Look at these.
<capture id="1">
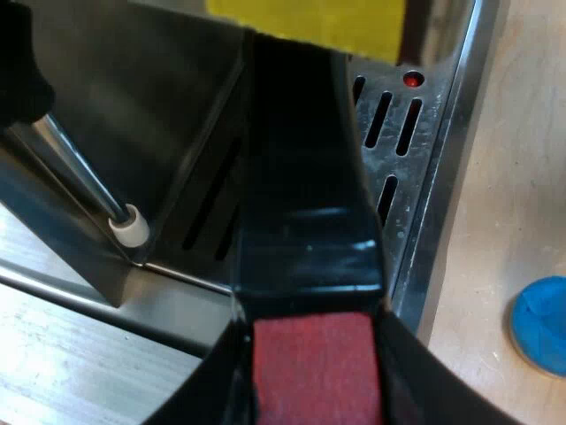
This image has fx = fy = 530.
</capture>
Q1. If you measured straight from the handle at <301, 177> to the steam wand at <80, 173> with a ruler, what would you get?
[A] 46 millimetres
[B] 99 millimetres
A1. B

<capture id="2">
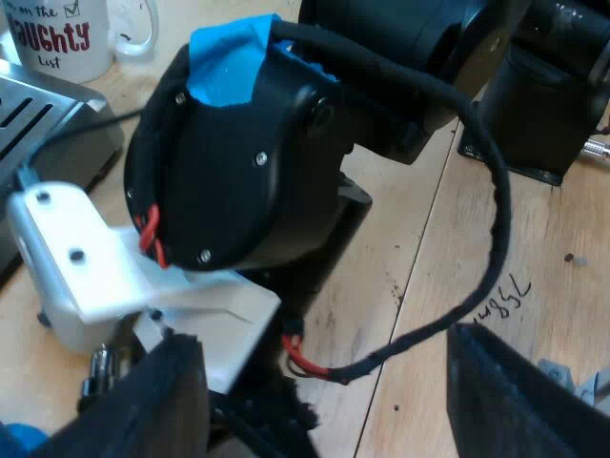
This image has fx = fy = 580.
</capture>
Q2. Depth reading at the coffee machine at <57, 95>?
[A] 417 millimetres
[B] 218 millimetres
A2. A

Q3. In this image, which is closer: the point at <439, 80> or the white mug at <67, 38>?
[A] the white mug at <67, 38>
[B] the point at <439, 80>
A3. B

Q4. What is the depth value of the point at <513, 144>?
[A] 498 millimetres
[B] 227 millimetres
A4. A

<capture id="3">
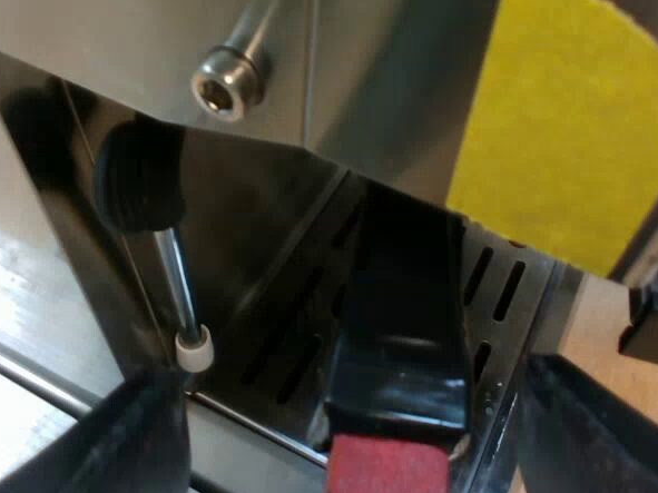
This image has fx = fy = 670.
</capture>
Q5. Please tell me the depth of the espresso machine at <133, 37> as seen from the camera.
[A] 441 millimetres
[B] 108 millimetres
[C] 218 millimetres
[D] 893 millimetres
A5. B

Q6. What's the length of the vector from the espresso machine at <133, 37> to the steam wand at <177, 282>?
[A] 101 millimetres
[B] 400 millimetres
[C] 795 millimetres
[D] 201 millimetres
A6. A

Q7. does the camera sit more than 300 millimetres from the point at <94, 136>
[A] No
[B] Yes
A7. A

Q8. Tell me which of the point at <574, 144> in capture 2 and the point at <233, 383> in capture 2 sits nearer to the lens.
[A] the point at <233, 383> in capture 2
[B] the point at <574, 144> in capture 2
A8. A

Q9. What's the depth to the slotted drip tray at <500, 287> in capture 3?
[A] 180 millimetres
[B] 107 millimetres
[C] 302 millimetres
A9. C

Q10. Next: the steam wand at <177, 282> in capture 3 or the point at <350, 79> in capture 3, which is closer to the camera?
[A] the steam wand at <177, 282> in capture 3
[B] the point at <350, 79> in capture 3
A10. B

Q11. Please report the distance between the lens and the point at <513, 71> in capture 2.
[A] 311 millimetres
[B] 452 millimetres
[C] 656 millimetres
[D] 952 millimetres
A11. B

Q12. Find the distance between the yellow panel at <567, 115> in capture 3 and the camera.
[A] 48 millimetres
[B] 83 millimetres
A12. B

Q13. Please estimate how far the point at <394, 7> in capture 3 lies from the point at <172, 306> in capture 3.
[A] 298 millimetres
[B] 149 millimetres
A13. B

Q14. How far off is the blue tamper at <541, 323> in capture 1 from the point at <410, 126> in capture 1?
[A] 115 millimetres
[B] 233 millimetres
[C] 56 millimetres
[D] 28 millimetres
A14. A

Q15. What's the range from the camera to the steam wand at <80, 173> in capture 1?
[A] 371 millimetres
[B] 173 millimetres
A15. B

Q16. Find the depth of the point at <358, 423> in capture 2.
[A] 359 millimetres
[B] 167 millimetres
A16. A

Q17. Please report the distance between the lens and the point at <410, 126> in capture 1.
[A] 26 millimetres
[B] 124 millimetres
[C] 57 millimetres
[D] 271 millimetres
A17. D

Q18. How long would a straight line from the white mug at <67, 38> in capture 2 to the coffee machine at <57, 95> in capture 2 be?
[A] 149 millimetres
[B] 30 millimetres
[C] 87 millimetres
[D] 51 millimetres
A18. C

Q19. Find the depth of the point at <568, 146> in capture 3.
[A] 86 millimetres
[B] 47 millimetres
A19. A

